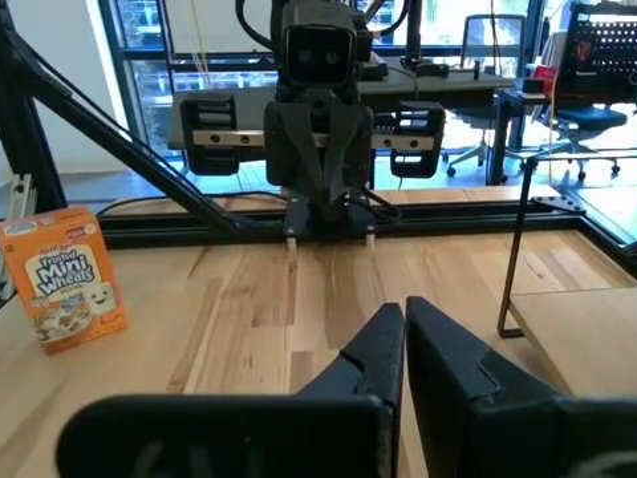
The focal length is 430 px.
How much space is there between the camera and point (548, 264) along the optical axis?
520mm

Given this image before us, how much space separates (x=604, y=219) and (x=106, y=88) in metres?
3.560

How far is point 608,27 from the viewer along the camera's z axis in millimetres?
1843

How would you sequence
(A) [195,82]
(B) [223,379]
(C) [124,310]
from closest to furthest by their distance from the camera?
(B) [223,379], (C) [124,310], (A) [195,82]

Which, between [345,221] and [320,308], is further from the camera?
[345,221]

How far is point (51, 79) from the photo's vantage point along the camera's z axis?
523 mm

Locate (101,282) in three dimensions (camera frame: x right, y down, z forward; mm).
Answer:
(-202, 41, 425)

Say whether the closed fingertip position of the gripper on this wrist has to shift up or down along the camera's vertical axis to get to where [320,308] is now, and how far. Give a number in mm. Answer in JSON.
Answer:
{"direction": "down", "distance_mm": 57}

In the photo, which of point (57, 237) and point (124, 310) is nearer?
point (57, 237)

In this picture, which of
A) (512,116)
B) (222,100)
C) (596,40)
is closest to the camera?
(222,100)

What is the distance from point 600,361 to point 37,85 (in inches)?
24.87

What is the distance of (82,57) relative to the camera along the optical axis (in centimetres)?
325.6

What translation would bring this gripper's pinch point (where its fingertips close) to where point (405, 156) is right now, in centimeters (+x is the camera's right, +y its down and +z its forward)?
(4.6, -8.3, 21.9)

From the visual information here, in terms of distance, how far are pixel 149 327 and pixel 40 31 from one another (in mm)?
3579

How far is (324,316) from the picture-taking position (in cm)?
45.2

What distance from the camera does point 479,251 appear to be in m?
0.559

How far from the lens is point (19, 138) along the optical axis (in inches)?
21.21

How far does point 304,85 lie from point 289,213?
0.328m

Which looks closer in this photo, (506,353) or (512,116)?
(506,353)

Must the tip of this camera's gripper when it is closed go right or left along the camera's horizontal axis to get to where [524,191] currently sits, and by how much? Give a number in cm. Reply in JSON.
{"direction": "right", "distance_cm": 15.1}

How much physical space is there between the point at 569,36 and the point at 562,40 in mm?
88

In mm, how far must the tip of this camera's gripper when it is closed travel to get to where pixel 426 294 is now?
388

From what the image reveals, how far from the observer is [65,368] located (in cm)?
40.7

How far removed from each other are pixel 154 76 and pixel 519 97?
2.664 m

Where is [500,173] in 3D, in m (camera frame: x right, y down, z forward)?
(1.183, -0.426, 2.668)

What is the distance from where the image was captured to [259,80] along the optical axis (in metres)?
2.944

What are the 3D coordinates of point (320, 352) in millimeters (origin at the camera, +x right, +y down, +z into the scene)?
(3, 107, 405)
